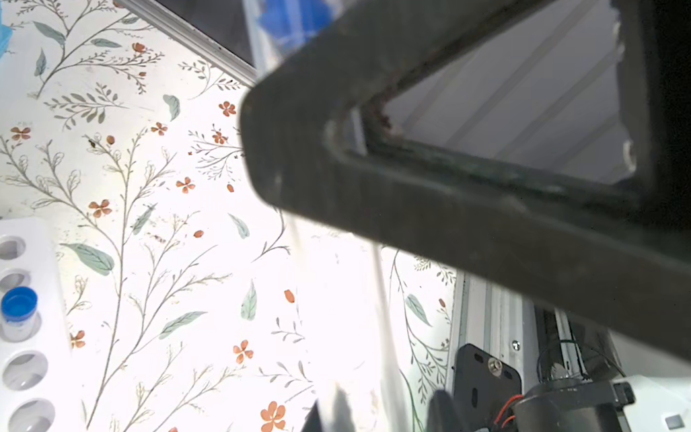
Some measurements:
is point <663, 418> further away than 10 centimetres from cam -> Yes.
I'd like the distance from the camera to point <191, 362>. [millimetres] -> 325
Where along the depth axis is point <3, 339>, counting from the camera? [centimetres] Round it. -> 24
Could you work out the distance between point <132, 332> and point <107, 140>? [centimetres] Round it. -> 14
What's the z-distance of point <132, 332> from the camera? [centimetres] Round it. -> 32
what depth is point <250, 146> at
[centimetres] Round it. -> 7
